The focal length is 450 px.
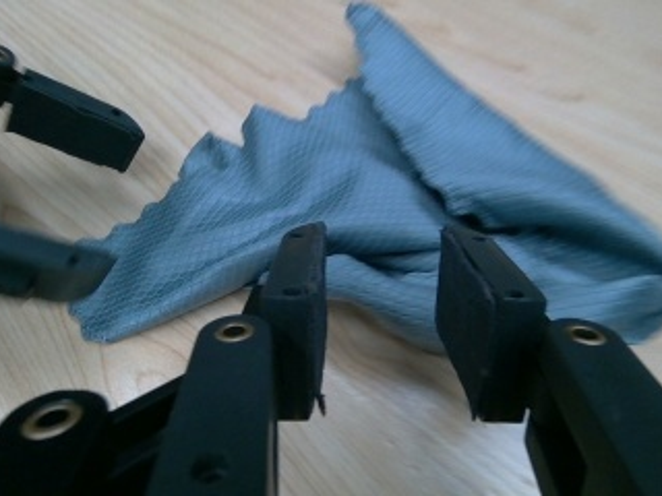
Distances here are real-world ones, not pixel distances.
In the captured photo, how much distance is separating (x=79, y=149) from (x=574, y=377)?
17.8cm

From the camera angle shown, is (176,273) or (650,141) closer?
(176,273)

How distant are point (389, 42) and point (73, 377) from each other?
18.5cm

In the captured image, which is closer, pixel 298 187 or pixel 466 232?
pixel 466 232

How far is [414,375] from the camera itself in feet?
0.476

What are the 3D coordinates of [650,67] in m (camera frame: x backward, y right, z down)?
(-0.230, 0.169, -0.096)

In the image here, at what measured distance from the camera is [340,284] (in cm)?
13.1

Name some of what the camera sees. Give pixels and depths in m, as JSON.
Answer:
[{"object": "cloth", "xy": [396, 195], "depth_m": 0.151}]

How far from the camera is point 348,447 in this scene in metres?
0.134

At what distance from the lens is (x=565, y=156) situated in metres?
0.196

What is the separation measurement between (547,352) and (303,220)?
0.099 metres

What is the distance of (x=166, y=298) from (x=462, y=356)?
107 millimetres

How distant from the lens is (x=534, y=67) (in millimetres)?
230

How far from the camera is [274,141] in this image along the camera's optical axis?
0.569 ft

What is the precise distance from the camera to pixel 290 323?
2.91 inches

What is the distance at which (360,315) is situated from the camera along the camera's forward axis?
0.157 metres

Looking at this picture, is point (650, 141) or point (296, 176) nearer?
point (296, 176)

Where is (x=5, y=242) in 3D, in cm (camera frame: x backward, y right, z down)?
(-12.0, -8.5, -0.1)
